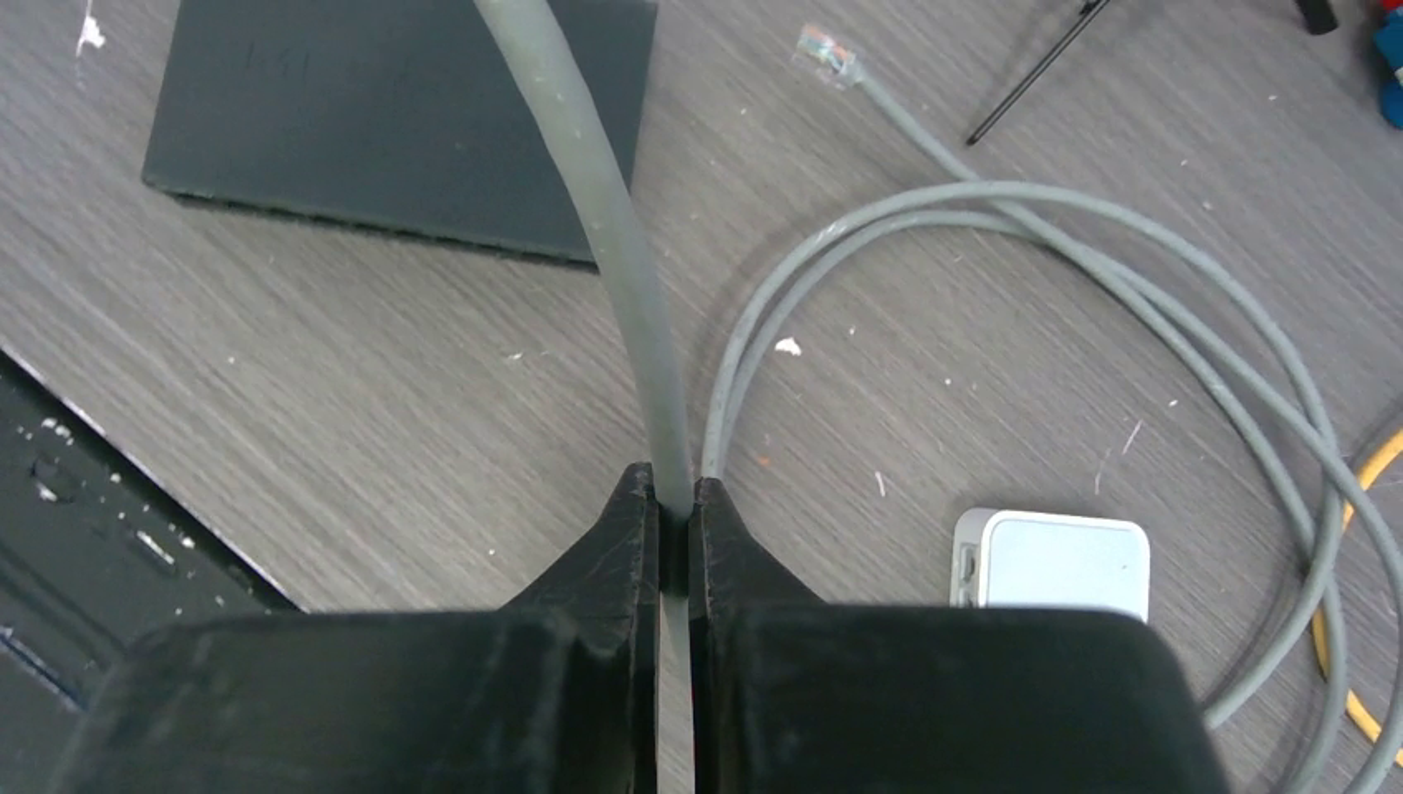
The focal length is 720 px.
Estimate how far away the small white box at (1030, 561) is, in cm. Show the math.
Physical size ≈ 7.2 cm
Edge pixels: (954, 555), (1148, 571)
Size in pixels = √((1148 - 954)² + (571 - 555)²) = 195 px
Depth = focal length · physical size / size in pixels = 720 · 7.2 / 195 = 26.6 cm
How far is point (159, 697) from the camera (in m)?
0.03
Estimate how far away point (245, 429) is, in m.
0.25
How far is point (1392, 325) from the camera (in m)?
0.32
